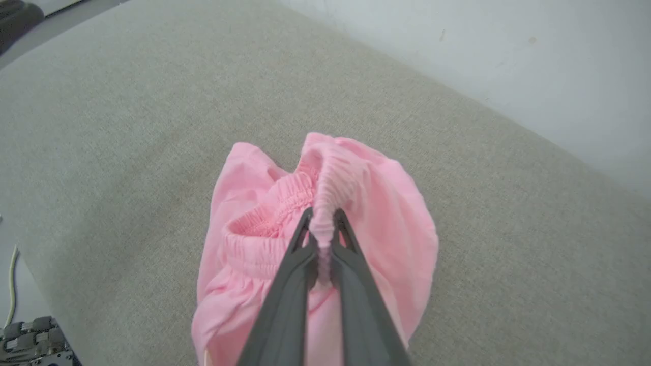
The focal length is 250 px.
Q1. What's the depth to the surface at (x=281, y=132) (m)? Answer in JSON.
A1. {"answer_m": 0.267}

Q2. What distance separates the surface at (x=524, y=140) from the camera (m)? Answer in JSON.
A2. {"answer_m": 0.282}

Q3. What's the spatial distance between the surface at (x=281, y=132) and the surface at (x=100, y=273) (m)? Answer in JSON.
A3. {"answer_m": 0.212}

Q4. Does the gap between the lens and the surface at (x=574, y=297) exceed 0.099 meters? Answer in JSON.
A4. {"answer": true}

